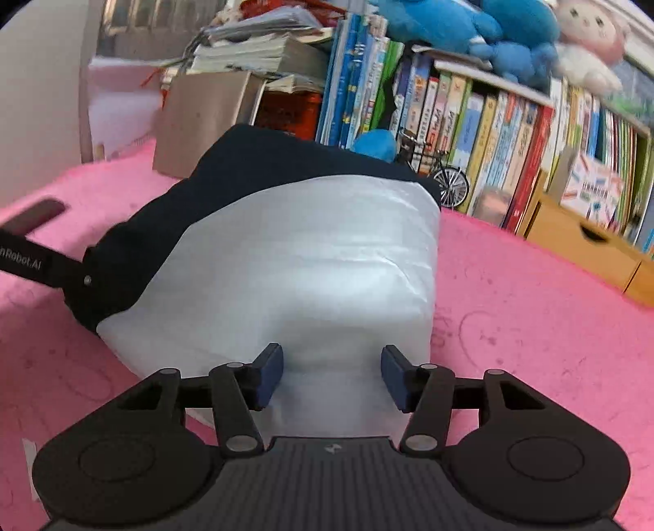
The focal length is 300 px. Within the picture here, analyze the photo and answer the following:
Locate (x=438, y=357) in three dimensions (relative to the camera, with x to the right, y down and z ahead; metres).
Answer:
(0.074, 0.053, 0.204)

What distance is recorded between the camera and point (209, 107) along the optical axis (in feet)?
1.101

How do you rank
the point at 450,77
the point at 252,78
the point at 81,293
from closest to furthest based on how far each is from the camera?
the point at 81,293, the point at 252,78, the point at 450,77

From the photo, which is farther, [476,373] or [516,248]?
[516,248]

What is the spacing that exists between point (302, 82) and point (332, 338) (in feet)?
1.224

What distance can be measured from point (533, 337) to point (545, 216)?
0.814ft

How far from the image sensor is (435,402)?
7.3cm

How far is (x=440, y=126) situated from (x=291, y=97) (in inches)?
9.35

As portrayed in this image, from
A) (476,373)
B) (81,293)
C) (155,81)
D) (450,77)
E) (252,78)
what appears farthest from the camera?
(155,81)

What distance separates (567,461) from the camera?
0.131 feet

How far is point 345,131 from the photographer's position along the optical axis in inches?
17.36

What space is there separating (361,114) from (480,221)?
24.7 cm

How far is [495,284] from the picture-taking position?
0.295m

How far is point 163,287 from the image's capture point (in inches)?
6.97

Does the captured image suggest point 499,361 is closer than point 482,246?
Yes

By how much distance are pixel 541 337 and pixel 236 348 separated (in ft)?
0.858

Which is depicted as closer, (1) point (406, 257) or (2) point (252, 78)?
(1) point (406, 257)

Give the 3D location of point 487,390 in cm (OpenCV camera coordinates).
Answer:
(4.4, 3.0, 7.5)

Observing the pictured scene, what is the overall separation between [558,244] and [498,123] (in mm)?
210

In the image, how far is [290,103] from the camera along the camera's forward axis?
16.66 inches

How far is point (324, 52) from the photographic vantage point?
15.60 inches

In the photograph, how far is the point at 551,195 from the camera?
0.371 m

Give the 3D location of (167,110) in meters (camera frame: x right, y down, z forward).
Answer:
(-0.249, -0.260, 0.360)
